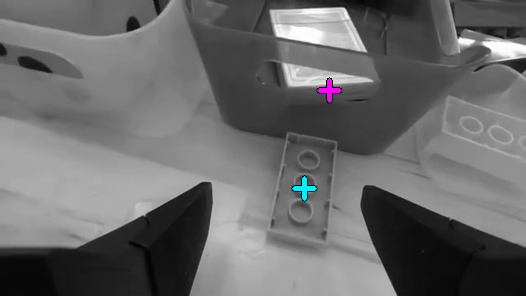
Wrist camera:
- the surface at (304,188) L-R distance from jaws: 0.5 inches to the right
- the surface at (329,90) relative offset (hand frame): 0.9 inches to the right, then 1.4 inches up, then 1.6 inches forward
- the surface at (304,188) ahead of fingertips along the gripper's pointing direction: 1.6 inches
